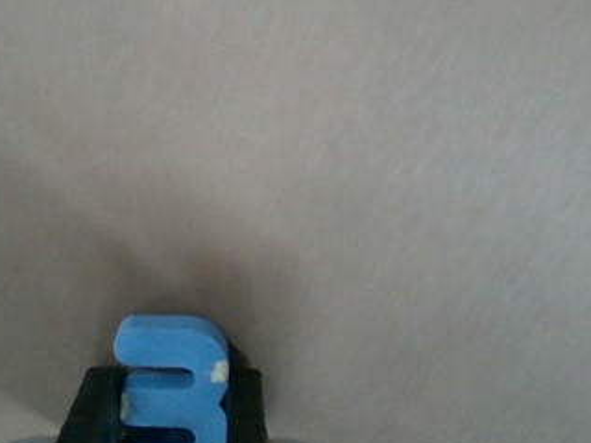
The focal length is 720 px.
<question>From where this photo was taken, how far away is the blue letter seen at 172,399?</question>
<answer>147 millimeters or so.</answer>
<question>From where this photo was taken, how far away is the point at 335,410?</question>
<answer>166 millimeters or so.</answer>
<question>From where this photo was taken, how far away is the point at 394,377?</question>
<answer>165 millimeters or so.</answer>
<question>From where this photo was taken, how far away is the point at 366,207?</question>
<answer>155 millimeters or so.</answer>
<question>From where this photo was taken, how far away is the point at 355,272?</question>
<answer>158 millimeters or so.</answer>
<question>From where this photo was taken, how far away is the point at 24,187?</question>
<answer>146 millimeters or so.</answer>
